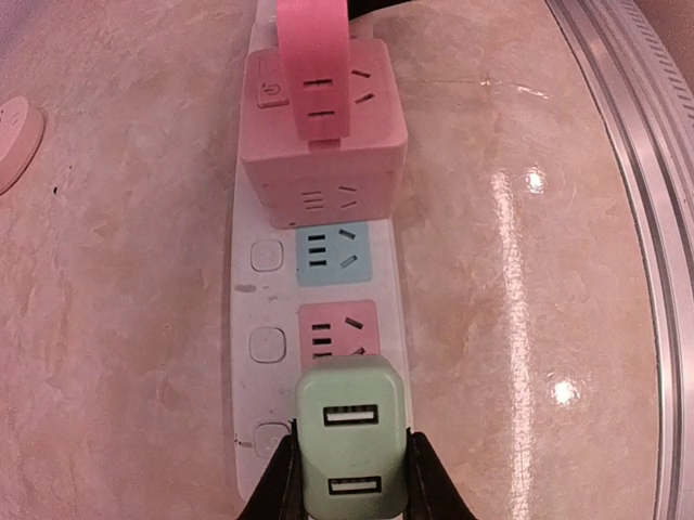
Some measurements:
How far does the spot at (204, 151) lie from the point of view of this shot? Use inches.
about 9.3 in

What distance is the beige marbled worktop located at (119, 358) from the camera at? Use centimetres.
about 19.6 cm

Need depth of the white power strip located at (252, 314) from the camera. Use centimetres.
about 16.8 cm

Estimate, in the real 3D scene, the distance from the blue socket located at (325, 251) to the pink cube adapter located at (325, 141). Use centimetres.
about 6.3 cm

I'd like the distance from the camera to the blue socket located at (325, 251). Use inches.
about 6.8 in

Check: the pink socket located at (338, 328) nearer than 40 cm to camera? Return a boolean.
true

